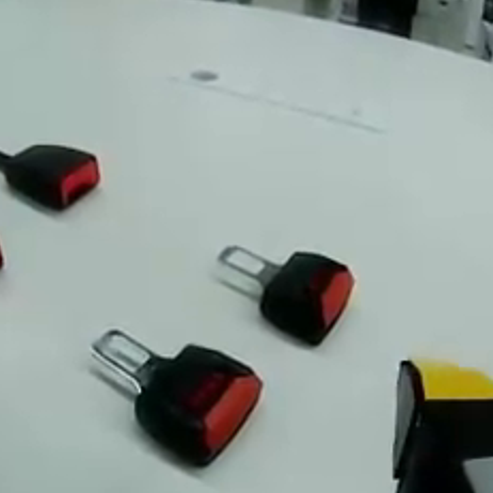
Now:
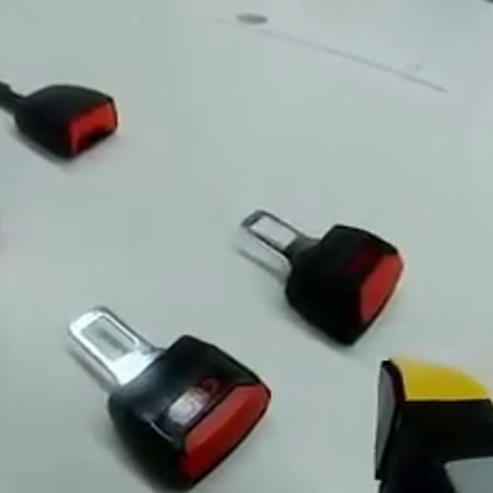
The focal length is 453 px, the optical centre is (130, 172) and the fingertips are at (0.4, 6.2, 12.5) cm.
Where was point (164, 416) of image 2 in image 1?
[185, 408]
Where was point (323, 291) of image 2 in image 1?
[292, 304]
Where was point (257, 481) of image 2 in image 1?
[259, 456]
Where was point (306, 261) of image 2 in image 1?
[275, 283]
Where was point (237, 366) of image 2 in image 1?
[237, 364]
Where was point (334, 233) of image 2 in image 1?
[294, 259]
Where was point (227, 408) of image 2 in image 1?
[231, 398]
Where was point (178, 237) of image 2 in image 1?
[165, 271]
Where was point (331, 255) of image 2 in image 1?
[296, 276]
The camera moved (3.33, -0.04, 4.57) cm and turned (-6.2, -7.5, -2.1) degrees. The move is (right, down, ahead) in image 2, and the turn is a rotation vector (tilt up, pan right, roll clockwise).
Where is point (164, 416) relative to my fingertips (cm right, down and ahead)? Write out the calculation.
Same point in image 1: (185, 408)
Lens distortion: large, but it has little effect on this depth
Without the rotation = (185, 408) rotated by (6.2, 7.5, 2.1) degrees = (235, 356)
Parallax in x = 235 - 164 = 71 px
Pixels from centre = 235 - 130 = 105 px
Depth = (focal length * move right - pixels from centre * move ahead) / parallax = (453 * 3.33 - 105 * 4.57) / 71 = (1508.49 - 479.85) / 71 = 1028.64 / 71 = 14.5 cm
Right of the camera: about 1.2 cm
Down from the camera: about 8.8 cm
Offset = (right, down, depth) - fingertips = (1.2, 8.8, 14.5) - (0.4, 6.2, 12.5) = (0.8, 2.6, 2.0) cm
Would closing now pinch that exact spot? no
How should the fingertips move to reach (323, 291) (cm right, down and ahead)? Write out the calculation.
Same point in image 1: (292, 304)
Lens distortion: too large to triangulate
Depth: about 18.7 cm
Right of the camera: about 8.8 cm
Down from the camera: about 5.4 cm
Offset = (right, down, depth) - fingertips = (8.8, 5.4, 18.7) - (0.4, 6.2, 12.5) = (8.4, -0.8, 6.2) cm
Would closing now pinch that exact spot? no
